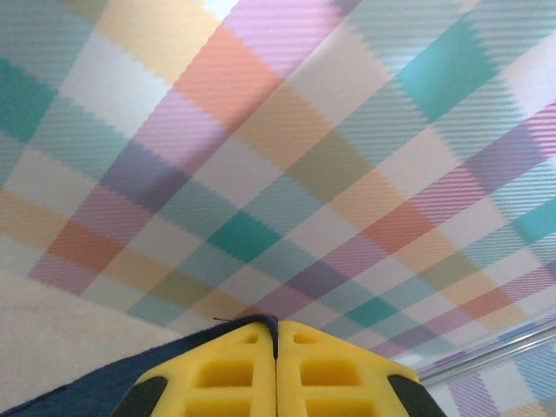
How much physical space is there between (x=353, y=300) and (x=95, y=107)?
1.803ft

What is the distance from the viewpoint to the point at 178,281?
59.9 centimetres

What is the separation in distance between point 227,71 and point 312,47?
0.094m

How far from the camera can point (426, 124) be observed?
427mm

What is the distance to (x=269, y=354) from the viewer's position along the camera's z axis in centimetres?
7.0

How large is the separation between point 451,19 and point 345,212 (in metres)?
0.272

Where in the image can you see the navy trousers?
(88, 392)

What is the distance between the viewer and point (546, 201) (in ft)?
1.739

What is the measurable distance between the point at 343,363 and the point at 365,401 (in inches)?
0.50

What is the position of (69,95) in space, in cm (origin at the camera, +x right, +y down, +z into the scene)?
(-22.5, -12.6, 37.2)

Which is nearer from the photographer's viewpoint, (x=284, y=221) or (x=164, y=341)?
(x=284, y=221)

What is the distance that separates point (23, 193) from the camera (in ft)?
1.487

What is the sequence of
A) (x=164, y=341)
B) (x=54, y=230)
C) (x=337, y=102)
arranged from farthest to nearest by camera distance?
(x=164, y=341) > (x=54, y=230) > (x=337, y=102)

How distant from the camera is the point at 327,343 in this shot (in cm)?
7.5

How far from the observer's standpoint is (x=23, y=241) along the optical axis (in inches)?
20.07

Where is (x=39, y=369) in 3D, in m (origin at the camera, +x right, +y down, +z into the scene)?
(-0.343, 0.235, 0.496)

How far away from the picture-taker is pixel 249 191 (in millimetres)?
479

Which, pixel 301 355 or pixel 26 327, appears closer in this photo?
pixel 301 355
